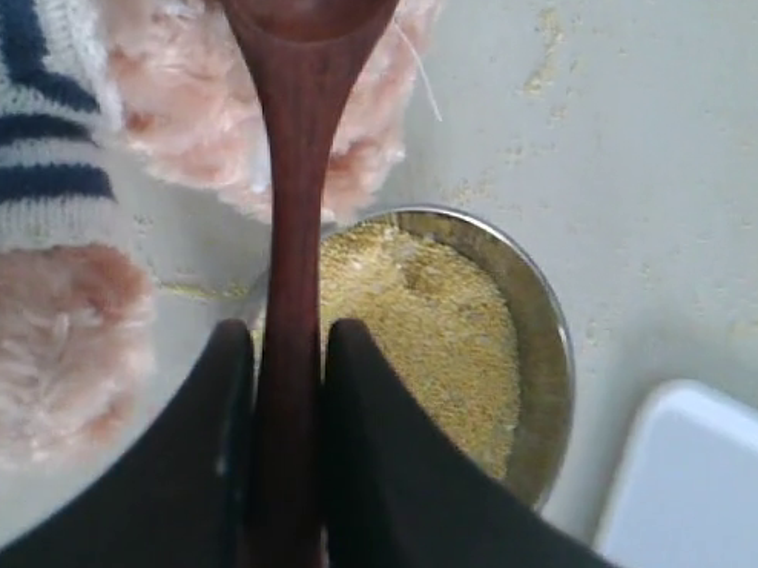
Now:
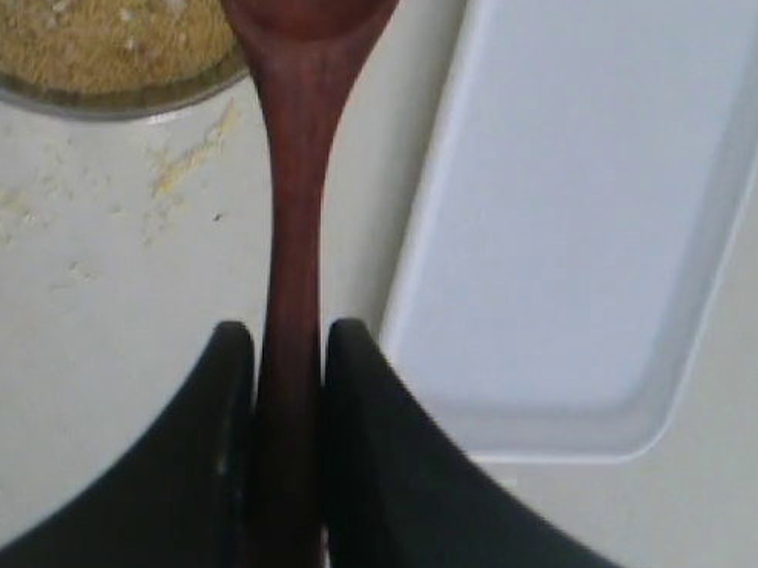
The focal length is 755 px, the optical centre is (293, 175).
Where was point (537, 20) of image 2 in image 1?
[664, 513]
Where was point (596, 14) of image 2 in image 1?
[711, 512]
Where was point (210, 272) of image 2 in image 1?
out of view
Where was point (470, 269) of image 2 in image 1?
out of view
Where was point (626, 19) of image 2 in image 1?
[736, 518]
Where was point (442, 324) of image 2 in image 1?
out of view
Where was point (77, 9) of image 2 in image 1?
hidden
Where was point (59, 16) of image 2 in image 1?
hidden
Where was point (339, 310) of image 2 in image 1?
out of view
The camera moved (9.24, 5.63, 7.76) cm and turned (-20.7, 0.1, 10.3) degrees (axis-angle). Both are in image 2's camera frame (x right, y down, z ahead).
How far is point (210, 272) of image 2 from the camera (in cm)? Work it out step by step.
In image 1: out of view, so can't triangulate
Estimated depth ≈ 30.1 cm
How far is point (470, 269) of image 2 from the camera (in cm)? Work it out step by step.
In image 1: out of view, so can't triangulate
Estimated depth ≈ 34.9 cm
